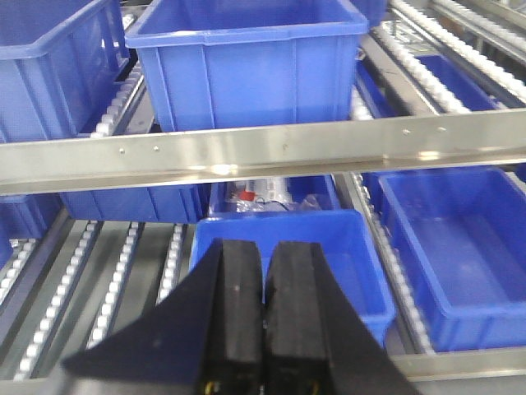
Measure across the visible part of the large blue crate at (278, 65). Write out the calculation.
Physical size ≈ 31.7 cm
Endpoints: (142, 65), (354, 65)
Apparent size = 354 - 142 = 212 px
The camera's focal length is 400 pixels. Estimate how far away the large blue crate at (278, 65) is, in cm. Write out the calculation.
Depth = focal length * physical size / apparent size = 400 * 31.7 / 212 = 59.8 cm
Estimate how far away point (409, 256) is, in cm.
99.8
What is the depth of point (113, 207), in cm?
123.6
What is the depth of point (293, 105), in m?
0.652
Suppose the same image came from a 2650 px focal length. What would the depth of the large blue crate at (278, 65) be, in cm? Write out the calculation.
Depth = focal length * physical size / apparent size = 2650 * 31.7 / 212 = 396.2 cm
